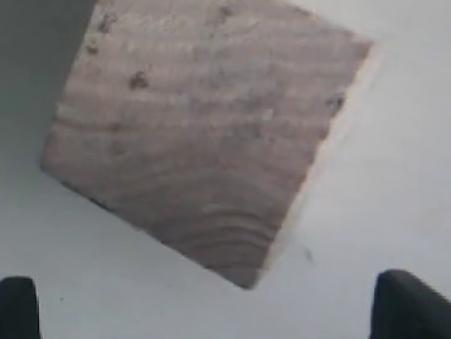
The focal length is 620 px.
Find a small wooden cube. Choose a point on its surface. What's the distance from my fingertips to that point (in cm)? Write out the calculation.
Where the fingertips would meet: pixel (205, 320), depth ≈ 12.0 cm
Small wooden cube: pixel (207, 86), depth ≈ 10.8 cm
Forward = object depth - fingertip depth = 10.8 - 12.0 = -1.2 cm
Right of the fingertips ≈ 0.0 cm
Down from the fingertips ≈ -4.4 cm
Total distance = sqrt(forward^2 + right^2 + down^2) = sqrt((-1.2)^2 + 0.0^2 + (-4.4)^2) = 4.6 cm
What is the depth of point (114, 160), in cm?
11.6
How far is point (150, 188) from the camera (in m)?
0.12
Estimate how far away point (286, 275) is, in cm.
16.2
